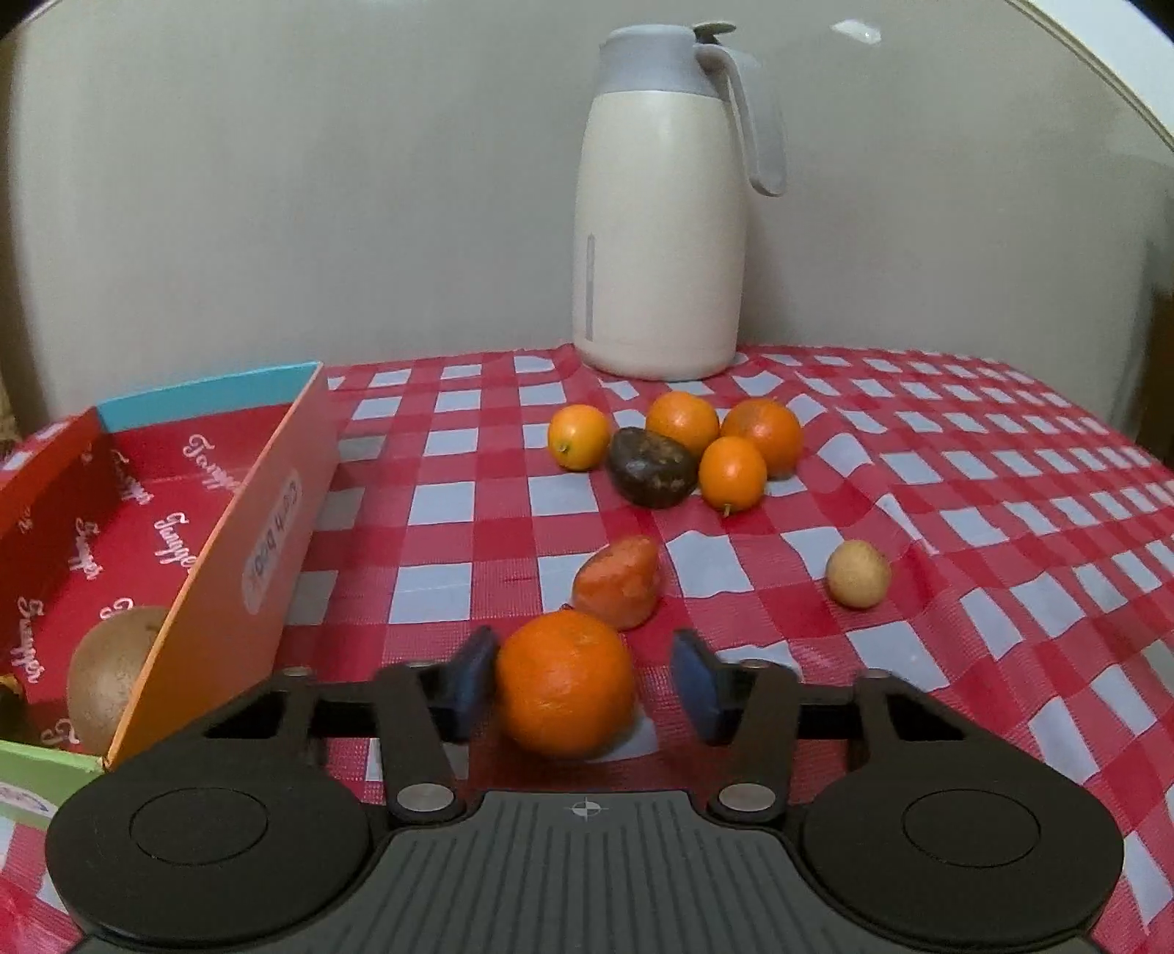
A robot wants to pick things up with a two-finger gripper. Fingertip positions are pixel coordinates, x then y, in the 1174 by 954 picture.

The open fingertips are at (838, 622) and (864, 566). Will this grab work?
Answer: Yes

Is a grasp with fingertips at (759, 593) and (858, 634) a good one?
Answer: No

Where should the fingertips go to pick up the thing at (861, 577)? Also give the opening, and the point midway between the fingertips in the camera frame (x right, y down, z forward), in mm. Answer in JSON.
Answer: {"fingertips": [[806, 572], [898, 610]], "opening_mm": 39, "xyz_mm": [101, 32, 188]}

